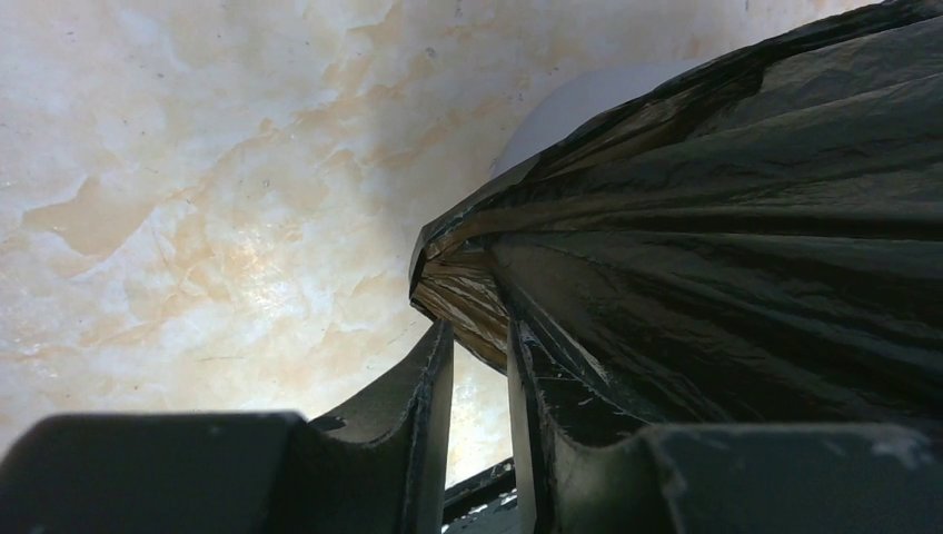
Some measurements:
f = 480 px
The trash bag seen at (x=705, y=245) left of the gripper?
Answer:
nope
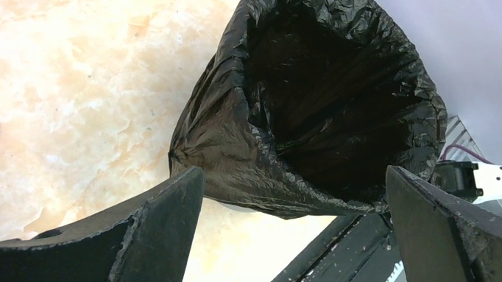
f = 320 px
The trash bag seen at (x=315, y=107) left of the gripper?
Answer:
nope
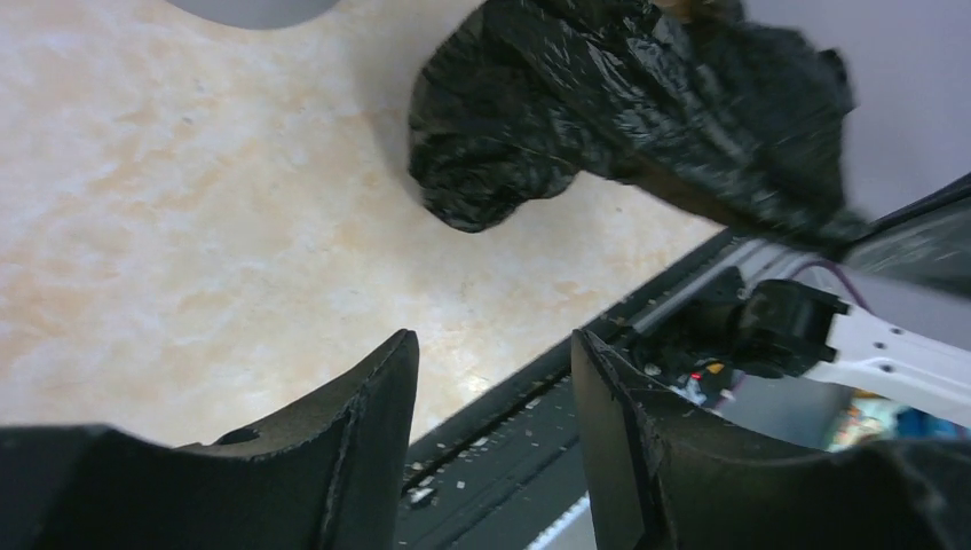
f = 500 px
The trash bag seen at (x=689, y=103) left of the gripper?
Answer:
nope
